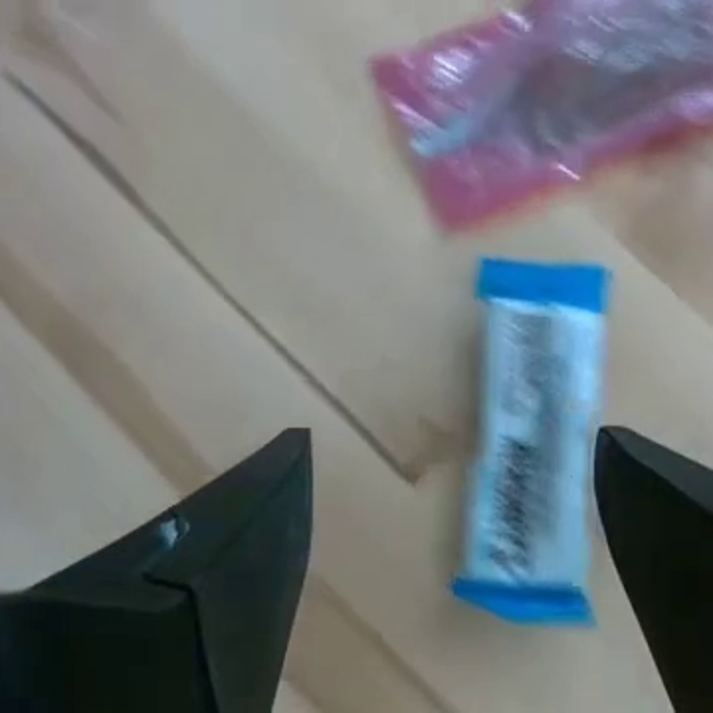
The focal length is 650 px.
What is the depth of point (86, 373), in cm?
17.3
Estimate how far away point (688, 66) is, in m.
0.185
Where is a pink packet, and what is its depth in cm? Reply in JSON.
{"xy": [557, 86], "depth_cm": 18.4}
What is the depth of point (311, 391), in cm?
17.3
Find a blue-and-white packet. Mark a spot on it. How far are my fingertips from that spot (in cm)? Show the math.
Where the fingertips would meet: pixel (474, 463), depth ≈ 10.9 cm
Blue-and-white packet: pixel (525, 563), depth ≈ 15.5 cm
Forward = object depth − fingertip depth = 15.5 − 10.9 = 4.6 cm
Right of the fingertips ≈ 1.7 cm
Down from the fingertips ≈ 3.2 cm
Total distance = √(forward² + right² + down²) = √(4.6² + 1.7² + 3.2²) = 5.9 cm
